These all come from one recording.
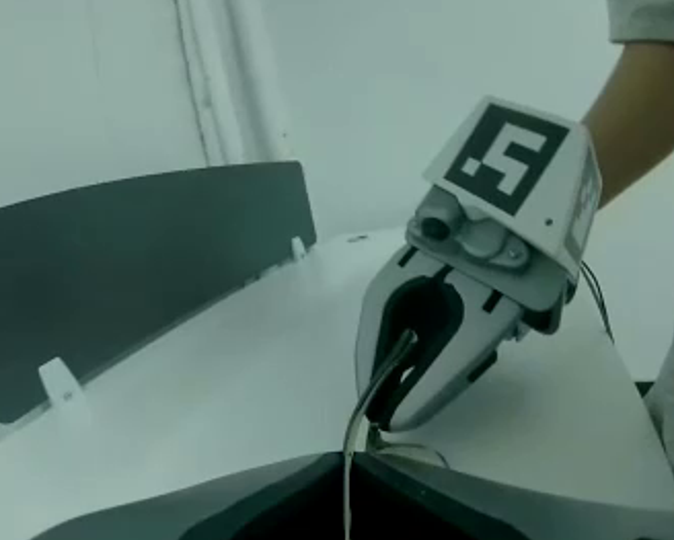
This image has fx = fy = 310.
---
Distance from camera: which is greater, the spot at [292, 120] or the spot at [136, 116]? The spot at [292, 120] is the more distant one.
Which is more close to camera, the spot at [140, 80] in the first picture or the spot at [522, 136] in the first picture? Going with the spot at [522, 136] in the first picture.
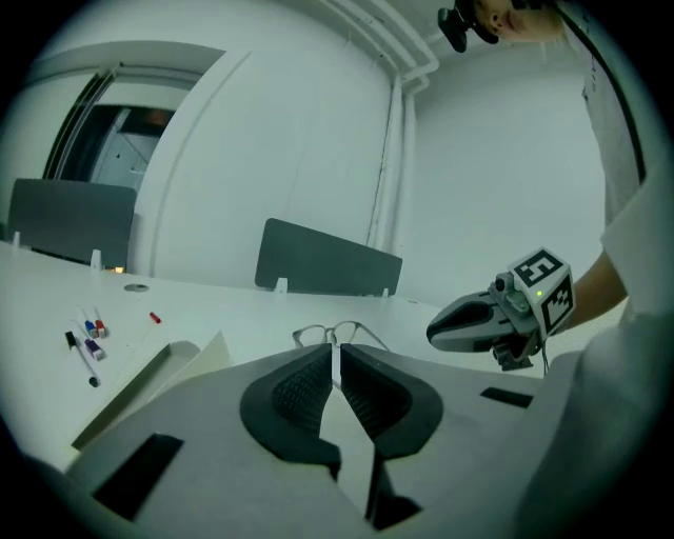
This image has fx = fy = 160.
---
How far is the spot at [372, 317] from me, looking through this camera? 51.6cm from the camera.
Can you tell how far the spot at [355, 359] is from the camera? Around 8.8cm.
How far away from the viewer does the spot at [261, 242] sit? 51.1cm.
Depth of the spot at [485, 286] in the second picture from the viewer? 72.2cm or so.
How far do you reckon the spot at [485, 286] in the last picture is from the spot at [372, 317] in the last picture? About 75.8cm apart.
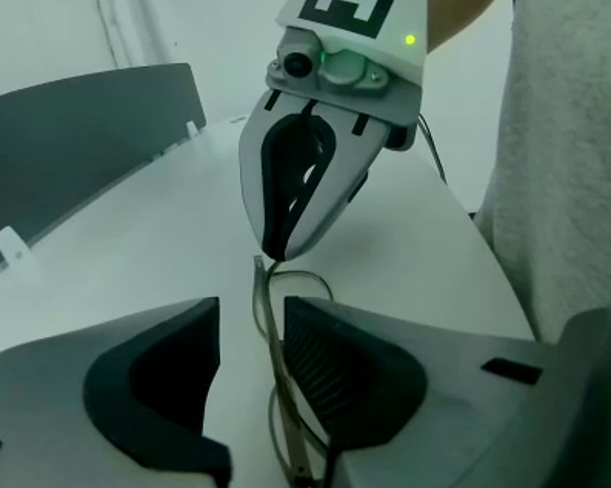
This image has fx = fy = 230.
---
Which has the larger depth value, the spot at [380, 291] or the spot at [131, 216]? It would be the spot at [131, 216].
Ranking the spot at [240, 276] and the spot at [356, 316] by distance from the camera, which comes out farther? The spot at [240, 276] is more distant.
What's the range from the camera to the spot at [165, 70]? Roughly 49.0cm from the viewpoint.
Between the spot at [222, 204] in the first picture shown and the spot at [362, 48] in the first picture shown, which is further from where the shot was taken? Looks like the spot at [362, 48] in the first picture shown.
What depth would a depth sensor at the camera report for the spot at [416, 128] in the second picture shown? Somewhere near 111.3cm.
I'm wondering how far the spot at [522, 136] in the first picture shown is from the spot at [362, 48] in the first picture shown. About 90.3cm apart.
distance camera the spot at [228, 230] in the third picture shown 23.8cm from the camera.
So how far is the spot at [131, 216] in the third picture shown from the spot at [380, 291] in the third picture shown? Straight line: 33.8cm.
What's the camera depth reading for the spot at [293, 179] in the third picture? It's 17.3cm away.
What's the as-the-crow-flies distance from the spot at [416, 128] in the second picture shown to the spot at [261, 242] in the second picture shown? ~169.1cm
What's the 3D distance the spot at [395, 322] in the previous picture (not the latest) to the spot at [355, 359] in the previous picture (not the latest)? I get 46.8cm.
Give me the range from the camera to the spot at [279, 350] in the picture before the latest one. 24.0cm.
